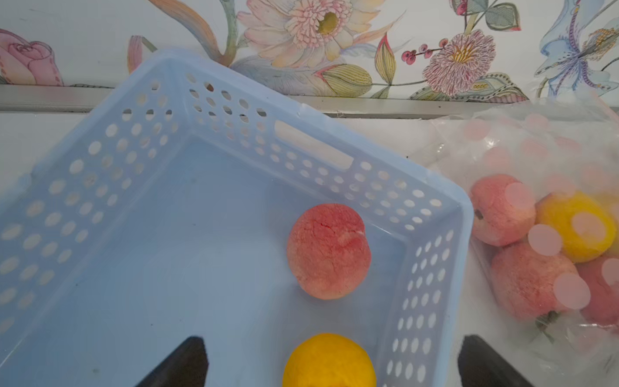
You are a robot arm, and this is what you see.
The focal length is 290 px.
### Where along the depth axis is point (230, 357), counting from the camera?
It's roughly 9 inches from the lens.

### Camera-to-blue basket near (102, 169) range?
8 inches from the camera.

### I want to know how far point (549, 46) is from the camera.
Maybe 13 inches.

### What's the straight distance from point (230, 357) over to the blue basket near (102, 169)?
It's about 6 inches.

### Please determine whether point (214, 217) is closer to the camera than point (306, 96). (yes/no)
Yes.

